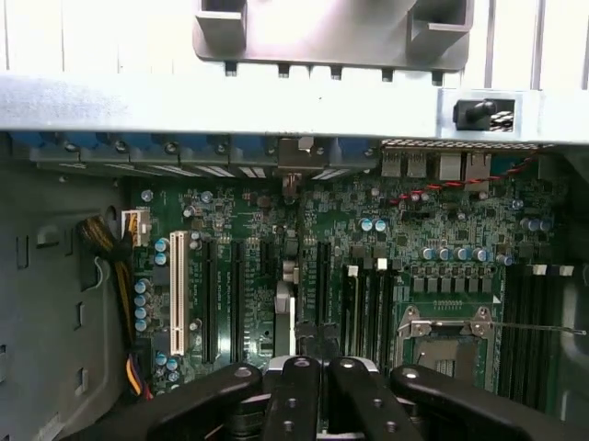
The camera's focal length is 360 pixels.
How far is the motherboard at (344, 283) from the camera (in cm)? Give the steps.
True size ≈ 27.2 cm
Edge pixels: (135, 289), (507, 279)
Apparent size = √((507 - 135)² + (289 - 279)²) = 372 px
Distance from the camera = focal length · true size / apparent size = 360 · 27.2 / 372 = 26.3 cm
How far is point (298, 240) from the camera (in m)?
0.257
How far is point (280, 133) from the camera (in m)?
0.110
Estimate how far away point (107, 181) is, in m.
0.230
